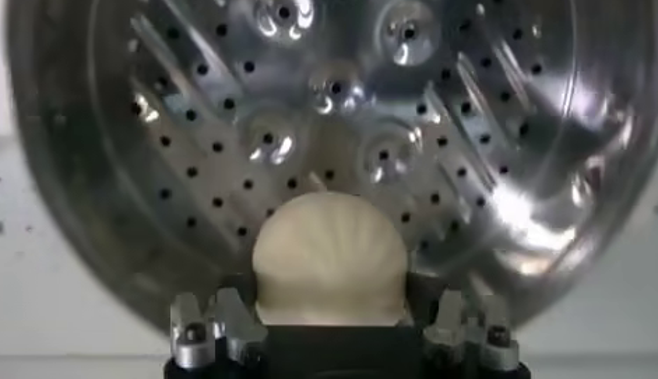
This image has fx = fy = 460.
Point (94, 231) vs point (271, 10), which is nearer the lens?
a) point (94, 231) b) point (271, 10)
a) point (94, 231)

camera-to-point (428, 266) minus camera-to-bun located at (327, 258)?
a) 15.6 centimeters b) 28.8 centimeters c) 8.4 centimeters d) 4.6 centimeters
c) 8.4 centimeters

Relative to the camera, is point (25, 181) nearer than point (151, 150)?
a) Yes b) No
b) No

